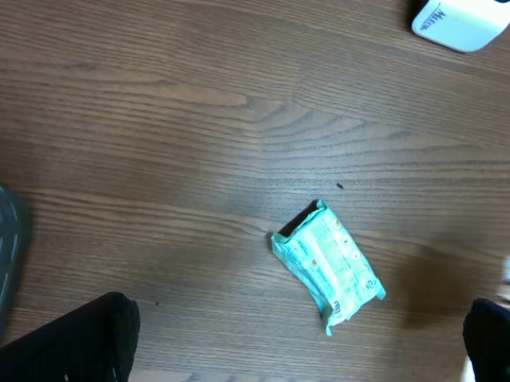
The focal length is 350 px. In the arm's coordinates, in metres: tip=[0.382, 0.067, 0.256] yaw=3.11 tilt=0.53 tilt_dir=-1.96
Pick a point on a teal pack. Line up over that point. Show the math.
Teal pack: at (315, 247)
Going straight down, the gripper lands at: (245, 233)
Error right in the image ≈ 0.065 m
Error up in the image ≈ -0.011 m
Image right, in the arm's axes = (cos(yaw), sin(yaw)) = (cos(3.11), sin(3.11)) = (-1.000, 0.032)
Image up, in the arm's axes = (-sin(yaw), cos(yaw)) = (-0.032, -1.000)
Move = error right × image right + error up × image up = 0.065 × (-1.000, 0.032) + (-0.011) × (-0.032, -1.000) = (-0.065, 0.013) m
Target = tip + move = (0.382, 0.067) + (-0.065, 0.013) = (0.317, 0.080) m
Distance to move = √((-0.065)² + 0.013²) = 0.066 m
Lined up before moving (within 0.02 m)? 0.066 ≥ 0.02, so no
